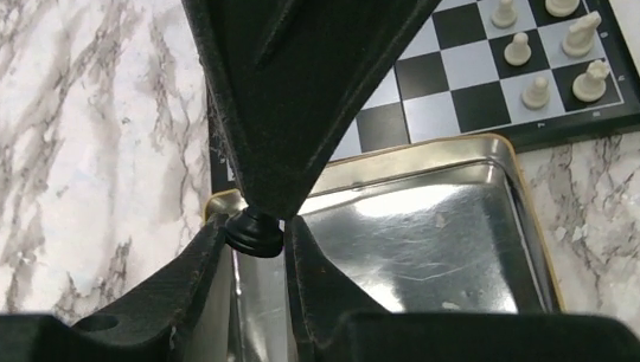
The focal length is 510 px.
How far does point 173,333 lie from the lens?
0.066m

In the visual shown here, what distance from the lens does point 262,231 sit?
0.127m

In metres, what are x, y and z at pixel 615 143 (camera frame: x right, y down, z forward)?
(0.183, -0.024, 0.330)

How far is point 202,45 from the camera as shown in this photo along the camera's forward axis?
0.100 meters

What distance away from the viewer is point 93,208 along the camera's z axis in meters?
0.401

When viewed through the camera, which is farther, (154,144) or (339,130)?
(154,144)

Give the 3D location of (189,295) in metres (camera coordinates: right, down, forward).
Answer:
(-0.022, 0.019, 0.086)

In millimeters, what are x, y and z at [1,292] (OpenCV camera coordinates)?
(-257, 91, 398)

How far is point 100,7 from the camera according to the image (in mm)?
468

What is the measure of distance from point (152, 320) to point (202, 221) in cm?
31.0

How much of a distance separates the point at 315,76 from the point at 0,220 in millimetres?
419

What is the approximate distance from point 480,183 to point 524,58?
0.282 ft

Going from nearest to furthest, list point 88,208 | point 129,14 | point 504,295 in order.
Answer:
point 504,295 → point 88,208 → point 129,14

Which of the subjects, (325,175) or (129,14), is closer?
(325,175)

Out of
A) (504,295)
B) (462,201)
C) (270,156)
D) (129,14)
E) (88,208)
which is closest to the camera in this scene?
(270,156)

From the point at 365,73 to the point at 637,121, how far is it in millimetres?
275

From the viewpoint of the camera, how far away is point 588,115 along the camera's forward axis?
0.322 meters

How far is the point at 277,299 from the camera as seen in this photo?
0.343m

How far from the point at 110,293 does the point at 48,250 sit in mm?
73

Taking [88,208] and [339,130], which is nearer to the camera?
[339,130]

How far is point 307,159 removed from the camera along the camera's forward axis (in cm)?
11.5

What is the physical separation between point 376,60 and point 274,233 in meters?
0.050

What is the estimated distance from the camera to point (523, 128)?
1.078 ft
